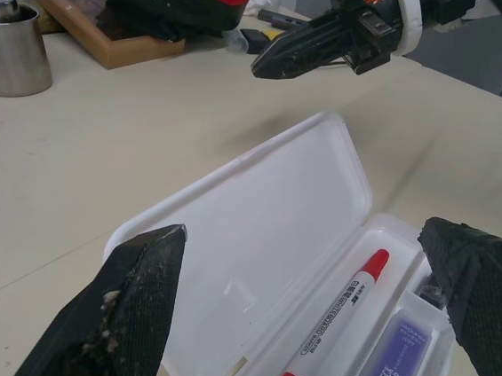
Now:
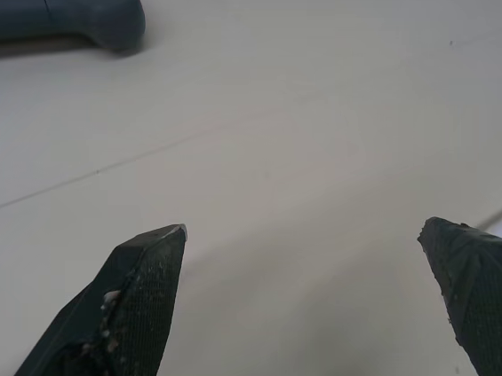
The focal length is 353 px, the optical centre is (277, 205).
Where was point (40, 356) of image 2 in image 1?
on the gripper
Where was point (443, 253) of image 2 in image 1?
on the gripper
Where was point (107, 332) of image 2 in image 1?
on the gripper
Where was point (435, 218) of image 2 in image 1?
on the gripper
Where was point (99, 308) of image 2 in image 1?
on the gripper
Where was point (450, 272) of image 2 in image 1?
on the gripper
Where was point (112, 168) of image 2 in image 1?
out of view
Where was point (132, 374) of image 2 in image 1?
on the gripper
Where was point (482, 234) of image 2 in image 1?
on the gripper
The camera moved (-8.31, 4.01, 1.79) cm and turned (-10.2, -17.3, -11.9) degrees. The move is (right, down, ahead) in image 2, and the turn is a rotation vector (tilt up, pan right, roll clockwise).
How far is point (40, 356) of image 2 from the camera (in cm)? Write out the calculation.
In image 1: it moves with the camera, so can't triangulate
Estimated depth ≈ 5.6 cm
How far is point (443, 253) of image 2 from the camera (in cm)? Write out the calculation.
In image 1: it moves with the camera, so can't triangulate
Estimated depth ≈ 9.0 cm
